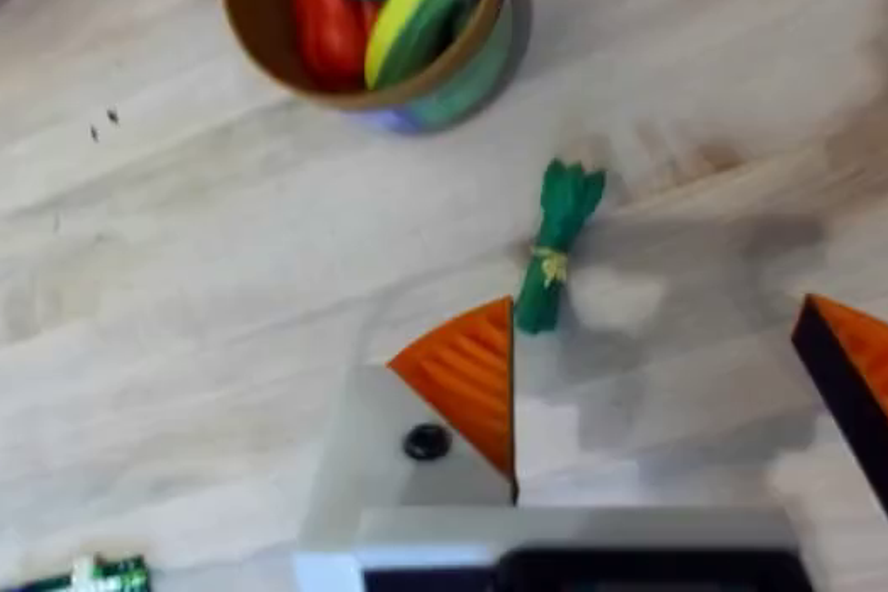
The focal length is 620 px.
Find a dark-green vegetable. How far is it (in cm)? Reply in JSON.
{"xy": [560, 243], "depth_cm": 34.2}
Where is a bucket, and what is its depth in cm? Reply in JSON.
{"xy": [397, 97], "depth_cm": 28.7}
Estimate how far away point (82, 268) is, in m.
0.43
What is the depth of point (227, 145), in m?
0.41
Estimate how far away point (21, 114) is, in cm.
44.0
